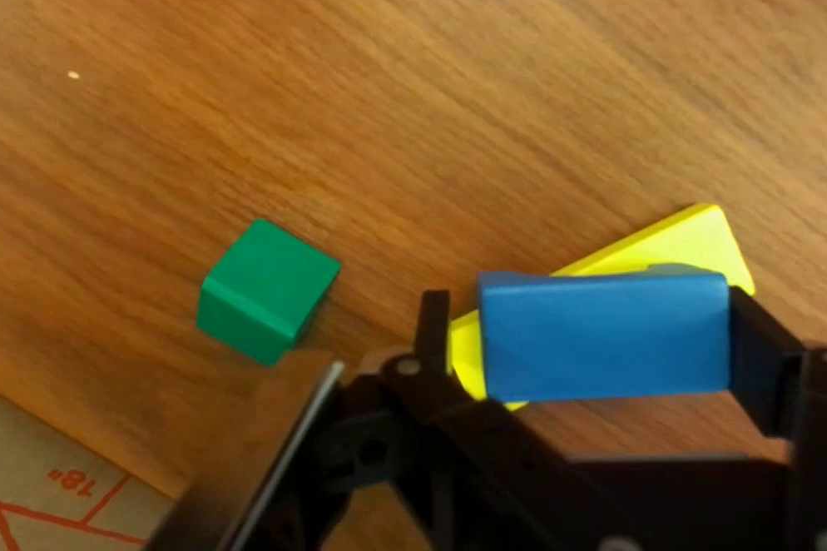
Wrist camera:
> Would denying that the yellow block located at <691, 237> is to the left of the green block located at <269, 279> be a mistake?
no
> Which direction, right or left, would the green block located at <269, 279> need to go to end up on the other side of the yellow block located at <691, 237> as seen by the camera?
right
